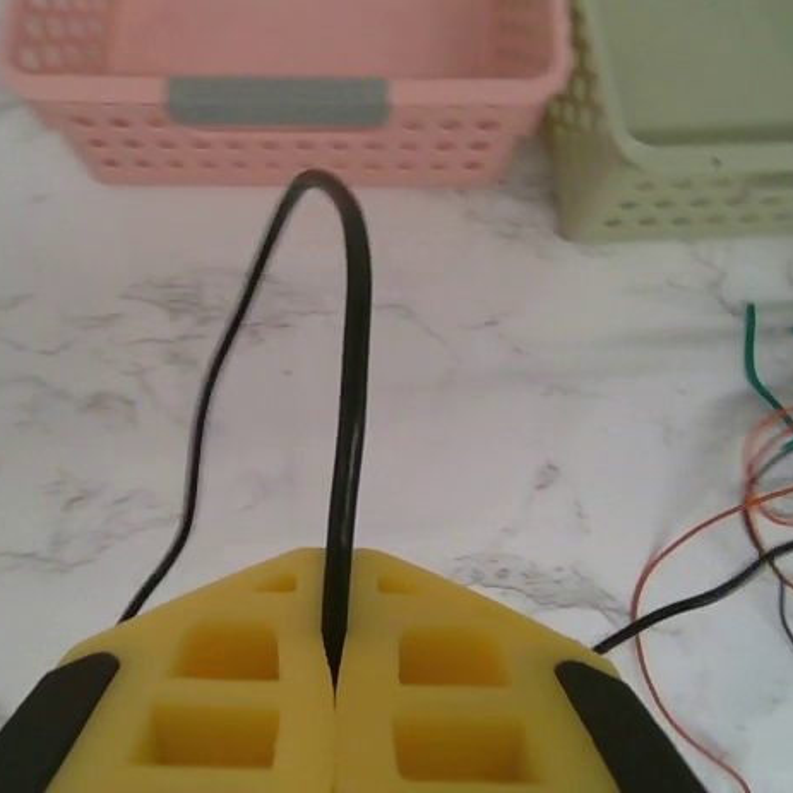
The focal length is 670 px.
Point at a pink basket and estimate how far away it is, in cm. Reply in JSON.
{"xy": [396, 95], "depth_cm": 23.5}
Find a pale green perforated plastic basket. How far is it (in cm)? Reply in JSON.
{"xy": [720, 107], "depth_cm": 32.5}
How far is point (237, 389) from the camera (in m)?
0.29
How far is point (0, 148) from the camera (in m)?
0.33
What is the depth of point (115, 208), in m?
0.32
